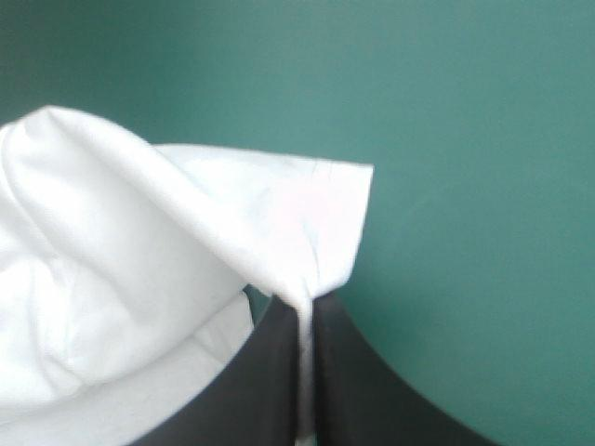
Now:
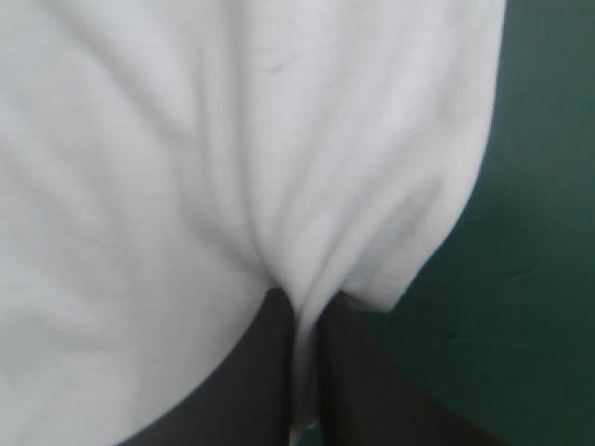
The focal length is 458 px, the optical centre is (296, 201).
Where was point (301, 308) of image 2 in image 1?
moved
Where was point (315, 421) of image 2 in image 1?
on the gripper
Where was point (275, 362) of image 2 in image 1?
on the gripper
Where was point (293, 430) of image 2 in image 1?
on the gripper
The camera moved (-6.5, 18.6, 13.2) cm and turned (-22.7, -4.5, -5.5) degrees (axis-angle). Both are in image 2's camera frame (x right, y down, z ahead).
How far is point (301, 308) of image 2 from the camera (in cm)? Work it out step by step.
Match in image 1: it moved, so can't triangulate
Depth ≈ 11.3 cm
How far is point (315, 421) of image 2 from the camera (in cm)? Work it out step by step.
Match in image 1: it moves with the camera, so can't triangulate
Depth ≈ 11.9 cm
